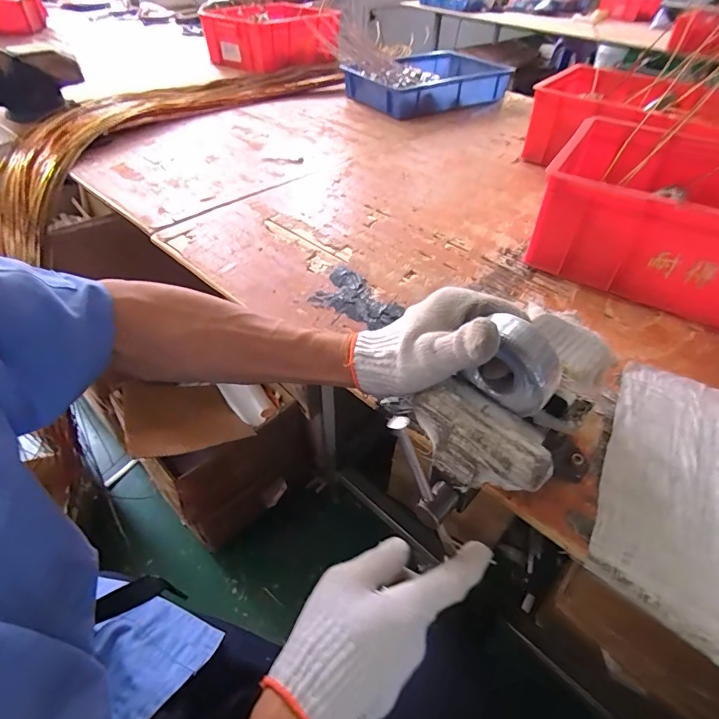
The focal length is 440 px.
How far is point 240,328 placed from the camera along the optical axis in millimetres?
373

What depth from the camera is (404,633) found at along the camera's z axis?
29.9 cm

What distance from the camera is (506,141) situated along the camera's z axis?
1.052m

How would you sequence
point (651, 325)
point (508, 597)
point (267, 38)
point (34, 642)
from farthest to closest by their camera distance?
point (267, 38), point (508, 597), point (651, 325), point (34, 642)

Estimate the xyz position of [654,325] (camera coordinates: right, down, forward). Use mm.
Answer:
(396, -45, 584)

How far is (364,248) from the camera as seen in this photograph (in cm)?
69.8

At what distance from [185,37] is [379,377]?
227.5cm

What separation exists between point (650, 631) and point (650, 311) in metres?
0.559

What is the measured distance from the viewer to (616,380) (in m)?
0.508

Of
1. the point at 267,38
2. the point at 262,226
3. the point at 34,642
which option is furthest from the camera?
the point at 267,38

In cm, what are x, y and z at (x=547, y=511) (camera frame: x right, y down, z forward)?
(17.0, 13.7, 39.7)

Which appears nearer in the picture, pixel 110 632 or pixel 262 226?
pixel 110 632

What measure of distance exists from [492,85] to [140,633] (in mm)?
1468

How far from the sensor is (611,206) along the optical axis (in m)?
0.564

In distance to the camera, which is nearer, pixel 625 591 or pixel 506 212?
pixel 625 591

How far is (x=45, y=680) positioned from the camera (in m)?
0.275

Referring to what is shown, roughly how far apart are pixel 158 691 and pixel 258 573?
29.58 inches

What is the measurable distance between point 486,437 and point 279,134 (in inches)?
39.14

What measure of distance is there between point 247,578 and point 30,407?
901mm

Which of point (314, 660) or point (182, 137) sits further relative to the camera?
point (182, 137)

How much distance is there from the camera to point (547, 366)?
0.973 ft

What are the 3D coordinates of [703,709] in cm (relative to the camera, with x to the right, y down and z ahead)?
(57.0, 57.9, 73.0)

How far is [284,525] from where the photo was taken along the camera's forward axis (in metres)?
1.162
